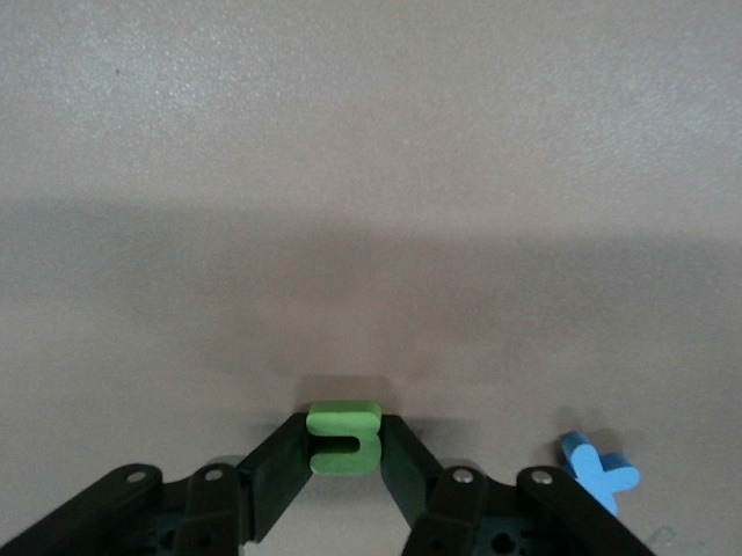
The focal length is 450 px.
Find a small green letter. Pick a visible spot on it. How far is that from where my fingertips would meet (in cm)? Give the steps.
Where the fingertips would meet: pixel (346, 452), depth: about 16.4 cm
Small green letter: pixel (349, 446), depth: about 14.6 cm
Ahead = object depth - fingertip depth = 14.6 - 16.4 = -1.8 cm
Right of the fingertips: about 0.2 cm
Down from the fingertips: about -0.9 cm
Distance = sqrt(ahead^2 + right^2 + down^2) = sqrt((-1.8)^2 + 0.2^2 + (-0.9)^2) = 2.0 cm
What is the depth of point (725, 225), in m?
0.131
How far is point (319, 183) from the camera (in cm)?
13.3
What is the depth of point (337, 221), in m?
0.135
